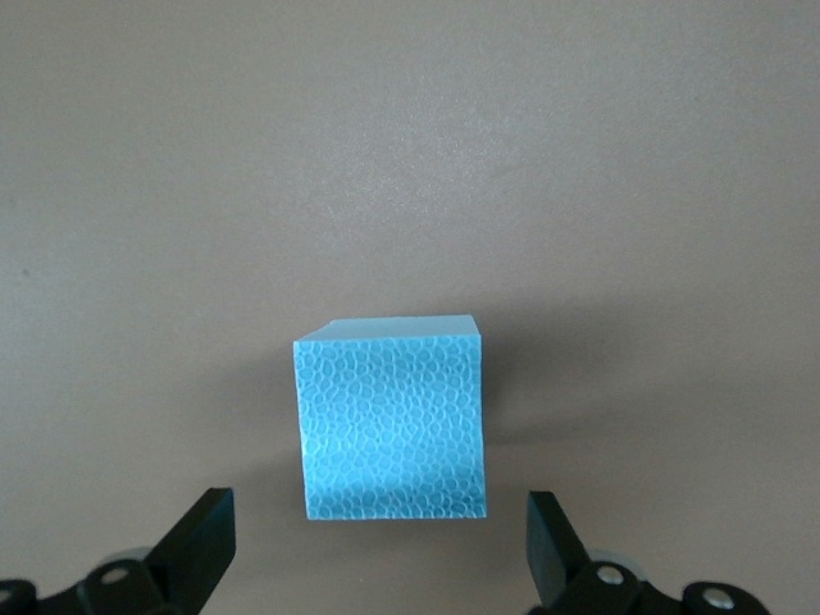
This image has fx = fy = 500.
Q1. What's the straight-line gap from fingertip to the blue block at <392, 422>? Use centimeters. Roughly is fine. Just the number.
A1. 3

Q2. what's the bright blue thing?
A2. it's a block, shaped roughly like a cube.

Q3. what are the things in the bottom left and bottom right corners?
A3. black gripper fingers

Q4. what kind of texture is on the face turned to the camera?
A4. bumpy, pebble-like cells

